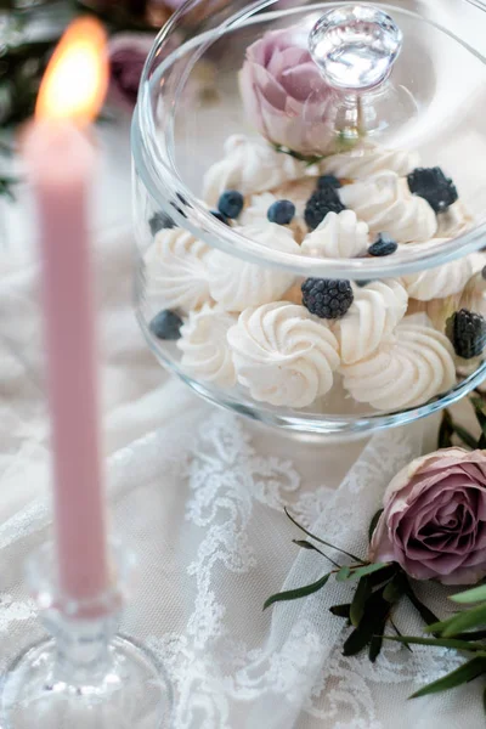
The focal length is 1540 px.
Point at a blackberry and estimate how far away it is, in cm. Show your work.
Pixel: (327, 297)
Opposite edges: (303, 293), (351, 301)
Apparent size = √((351 - 303)² + (301 - 293)²) = 49 px
Real size ≈ 2.4 cm
Distance = focal length × real size / apparent size = 1540 × 2.4 / 49 = 75.4 cm
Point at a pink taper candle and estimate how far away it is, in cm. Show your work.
Pixel: (72, 322)
Opposite edges: (62, 40), (82, 599)
Apparent size = √((82 - 62)² + (599 - 40)²) = 559 px
Real size ≈ 19.7 cm
Distance = focal length × real size / apparent size = 1540 × 19.7 / 559 = 54.3 cm
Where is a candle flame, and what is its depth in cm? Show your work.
Pixel: (75, 74)
Opposite edges: (61, 118), (94, 18)
Apparent size = √((94 - 61)² + (118 - 18)²) = 105 px
Real size ≈ 3.8 cm
Distance = focal length × real size / apparent size = 1540 × 3.8 / 105 = 55.7 cm
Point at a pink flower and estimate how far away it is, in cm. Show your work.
Pixel: (287, 92)
Opposite edges: (264, 35), (314, 153)
Apparent size = √((314 - 264)² + (153 - 35)²) = 128 px
Real size ≈ 6.9 cm
Distance = focal length × real size / apparent size = 1540 × 6.9 / 128 = 83.0 cm
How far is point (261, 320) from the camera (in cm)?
77.0
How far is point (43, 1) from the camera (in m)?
1.00
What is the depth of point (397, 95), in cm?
84.0
